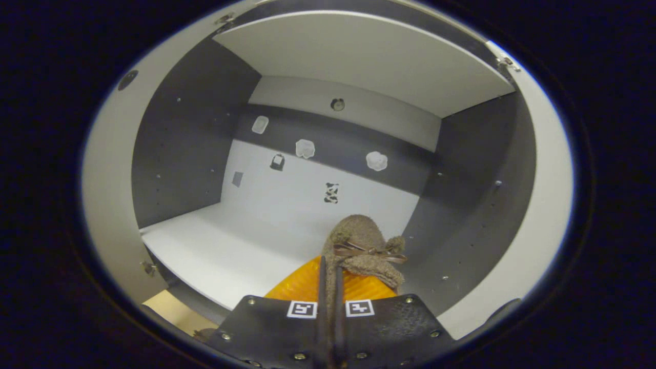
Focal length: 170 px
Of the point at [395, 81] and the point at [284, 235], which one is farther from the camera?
point at [284, 235]
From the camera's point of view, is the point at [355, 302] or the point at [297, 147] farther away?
point at [297, 147]
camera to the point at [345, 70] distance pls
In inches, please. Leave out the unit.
10.6
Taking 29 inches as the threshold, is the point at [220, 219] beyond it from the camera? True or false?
false
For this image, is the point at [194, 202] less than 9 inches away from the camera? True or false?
false
